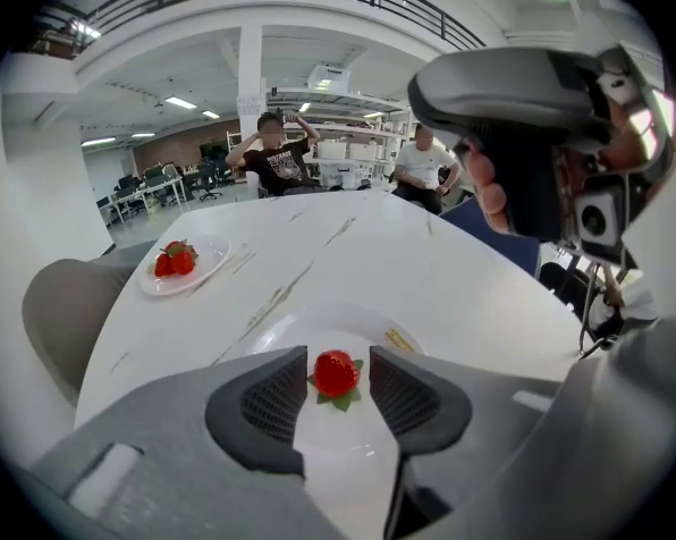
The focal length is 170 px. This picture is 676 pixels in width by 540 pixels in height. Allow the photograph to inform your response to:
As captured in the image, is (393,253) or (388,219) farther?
(388,219)

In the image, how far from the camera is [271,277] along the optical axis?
220 mm

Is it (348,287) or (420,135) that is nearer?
(348,287)

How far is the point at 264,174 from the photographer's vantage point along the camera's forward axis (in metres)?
1.055

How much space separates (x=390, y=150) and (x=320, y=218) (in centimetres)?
259.5

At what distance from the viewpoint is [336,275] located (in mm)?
227

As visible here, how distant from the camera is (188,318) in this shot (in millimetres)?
162

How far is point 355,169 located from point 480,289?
8.040 feet

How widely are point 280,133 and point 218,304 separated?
1.320m

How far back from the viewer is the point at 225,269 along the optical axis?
231 mm

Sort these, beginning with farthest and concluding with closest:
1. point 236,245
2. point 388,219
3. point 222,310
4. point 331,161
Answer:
point 331,161 > point 388,219 > point 236,245 > point 222,310

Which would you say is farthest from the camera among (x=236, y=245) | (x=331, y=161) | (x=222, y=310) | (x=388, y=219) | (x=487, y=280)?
(x=331, y=161)

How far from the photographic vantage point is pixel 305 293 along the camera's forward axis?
20.0 cm

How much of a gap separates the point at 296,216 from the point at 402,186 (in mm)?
1657

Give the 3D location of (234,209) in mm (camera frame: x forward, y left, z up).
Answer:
(433, 297, 171)

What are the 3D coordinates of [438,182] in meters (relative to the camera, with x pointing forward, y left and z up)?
(1.547, -1.075, 0.948)

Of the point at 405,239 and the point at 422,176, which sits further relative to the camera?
the point at 422,176

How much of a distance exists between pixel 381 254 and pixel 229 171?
24.599ft

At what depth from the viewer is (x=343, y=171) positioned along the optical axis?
2208mm

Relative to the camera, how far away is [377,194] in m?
0.559

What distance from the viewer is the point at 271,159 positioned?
3.328 feet

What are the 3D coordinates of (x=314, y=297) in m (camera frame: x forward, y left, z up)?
(0.195, 0.027, -0.032)

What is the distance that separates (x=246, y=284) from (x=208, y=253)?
0.133m
